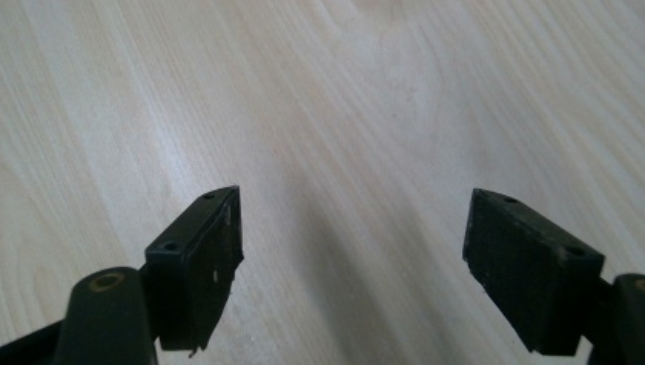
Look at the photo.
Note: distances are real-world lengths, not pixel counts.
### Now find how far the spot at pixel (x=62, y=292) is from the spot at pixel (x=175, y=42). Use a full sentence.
The distance of the spot at pixel (x=175, y=42) from the spot at pixel (x=62, y=292) is about 11.6 cm.

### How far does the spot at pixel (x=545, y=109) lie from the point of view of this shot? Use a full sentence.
The camera sees the spot at pixel (x=545, y=109) at a depth of 13.5 cm.

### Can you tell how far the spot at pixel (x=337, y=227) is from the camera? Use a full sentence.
The estimated depth of the spot at pixel (x=337, y=227) from the camera is 13.3 cm.

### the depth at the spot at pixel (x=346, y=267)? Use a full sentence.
Looking through the camera, the spot at pixel (x=346, y=267) is about 13.1 cm away.

